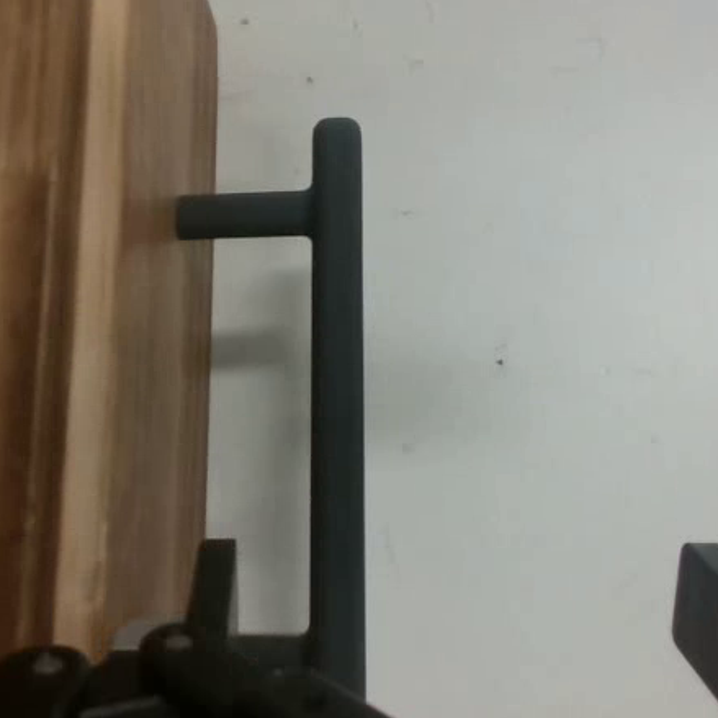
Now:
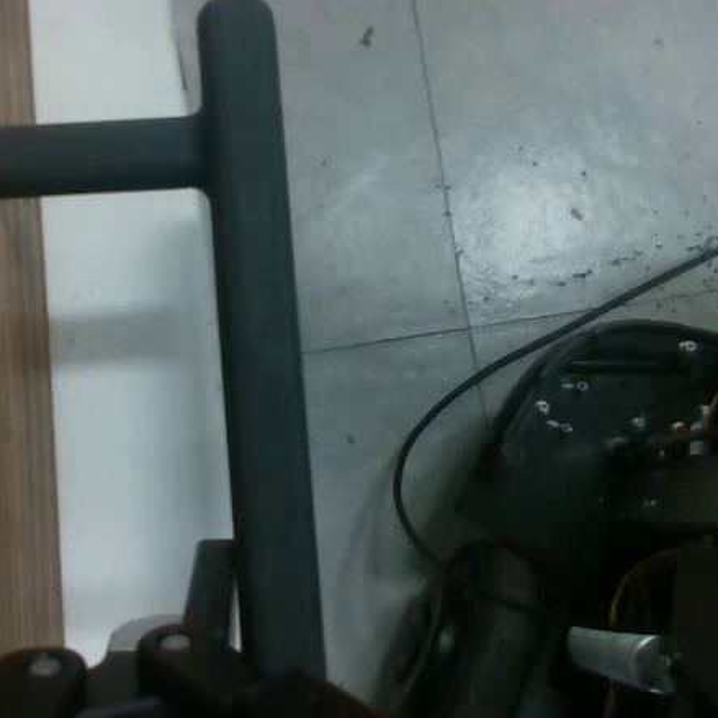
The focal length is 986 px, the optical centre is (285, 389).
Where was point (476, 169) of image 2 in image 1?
out of view
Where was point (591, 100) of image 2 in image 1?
out of view
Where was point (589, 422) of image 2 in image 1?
out of view
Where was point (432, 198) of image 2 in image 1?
out of view
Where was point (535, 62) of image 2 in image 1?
out of view
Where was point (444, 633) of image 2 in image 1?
out of view
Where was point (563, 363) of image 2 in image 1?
out of view
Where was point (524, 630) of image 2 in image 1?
out of view
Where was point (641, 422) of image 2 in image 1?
out of view
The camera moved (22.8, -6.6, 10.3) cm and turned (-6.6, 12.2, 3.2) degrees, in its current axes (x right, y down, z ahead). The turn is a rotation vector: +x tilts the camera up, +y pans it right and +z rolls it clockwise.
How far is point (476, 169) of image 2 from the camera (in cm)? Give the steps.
Match in image 1: out of view, so can't triangulate
Estimated depth ≈ 82.3 cm
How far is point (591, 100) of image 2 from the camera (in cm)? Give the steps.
Match in image 1: out of view, so can't triangulate
Estimated depth ≈ 83.6 cm
